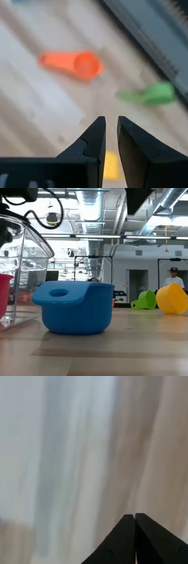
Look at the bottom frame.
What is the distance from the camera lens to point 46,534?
22.9 centimetres

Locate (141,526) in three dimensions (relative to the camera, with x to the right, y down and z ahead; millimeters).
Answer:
(18, 21, 88)

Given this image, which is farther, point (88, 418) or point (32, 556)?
point (32, 556)

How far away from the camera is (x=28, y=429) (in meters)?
0.207

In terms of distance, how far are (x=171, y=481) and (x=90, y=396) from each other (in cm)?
9.1

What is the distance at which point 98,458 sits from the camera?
0.653 feet

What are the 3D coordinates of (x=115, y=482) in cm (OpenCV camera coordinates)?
(1.8, 1.0, 20.1)

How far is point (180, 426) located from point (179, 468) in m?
0.032

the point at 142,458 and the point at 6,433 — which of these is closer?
the point at 142,458

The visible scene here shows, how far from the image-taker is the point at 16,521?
23.3cm

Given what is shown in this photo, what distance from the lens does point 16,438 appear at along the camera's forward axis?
212mm

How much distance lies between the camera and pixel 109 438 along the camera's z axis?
0.193 m

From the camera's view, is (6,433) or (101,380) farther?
(6,433)

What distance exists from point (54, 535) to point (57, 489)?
0.046 m

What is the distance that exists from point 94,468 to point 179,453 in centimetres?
6.9

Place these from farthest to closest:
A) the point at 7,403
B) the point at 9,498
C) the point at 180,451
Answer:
1. the point at 9,498
2. the point at 7,403
3. the point at 180,451

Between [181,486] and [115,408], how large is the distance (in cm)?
8.0

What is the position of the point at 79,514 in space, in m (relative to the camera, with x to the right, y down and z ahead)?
(-0.013, 0.040, 0.216)

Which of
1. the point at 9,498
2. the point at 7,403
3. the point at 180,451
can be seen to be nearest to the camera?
the point at 180,451

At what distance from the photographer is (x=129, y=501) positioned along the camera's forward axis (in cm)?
20.2

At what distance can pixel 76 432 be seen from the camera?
7.80 inches

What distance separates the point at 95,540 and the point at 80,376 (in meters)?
0.138

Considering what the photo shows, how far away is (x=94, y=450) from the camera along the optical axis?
198mm
